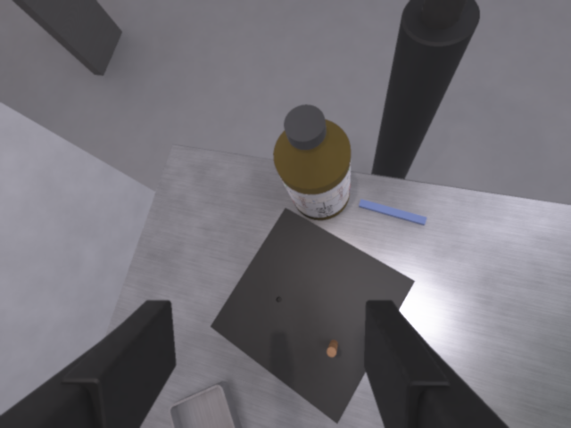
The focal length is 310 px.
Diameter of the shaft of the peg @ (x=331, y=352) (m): 0.007 m
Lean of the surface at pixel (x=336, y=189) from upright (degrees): 0 deg
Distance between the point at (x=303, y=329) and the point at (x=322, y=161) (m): 0.165 m
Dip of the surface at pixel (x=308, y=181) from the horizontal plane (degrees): 56 deg
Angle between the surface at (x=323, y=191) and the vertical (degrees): 1 deg
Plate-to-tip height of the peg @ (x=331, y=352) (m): 0.052 m
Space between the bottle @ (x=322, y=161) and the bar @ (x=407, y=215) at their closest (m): 0.013 m
